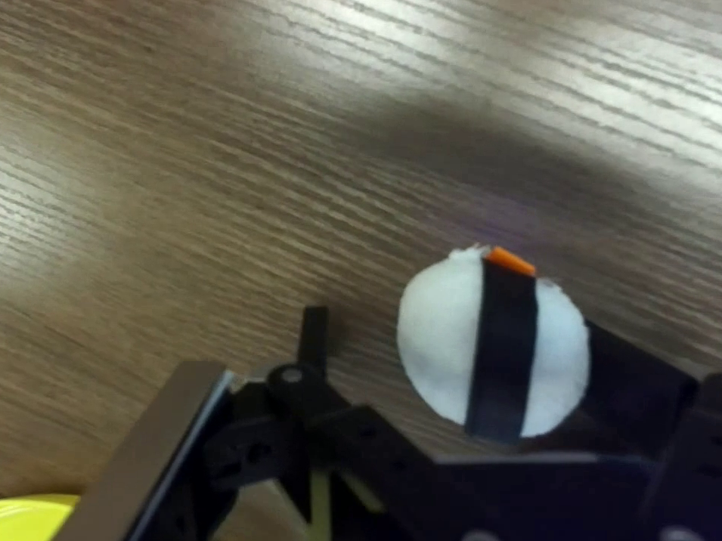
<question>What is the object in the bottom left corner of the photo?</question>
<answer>It is a bright yellow item with a curved edge, only partly in view.</answer>
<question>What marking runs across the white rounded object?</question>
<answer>A wide black band</answer>
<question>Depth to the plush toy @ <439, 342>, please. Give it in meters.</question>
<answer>0.147</answer>
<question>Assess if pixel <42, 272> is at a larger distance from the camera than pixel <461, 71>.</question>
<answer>Yes</answer>
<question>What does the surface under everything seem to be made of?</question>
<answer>Wood or wood-look laminate</answer>
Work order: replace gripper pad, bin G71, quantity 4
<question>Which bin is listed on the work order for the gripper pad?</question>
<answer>Bin G71</answer>
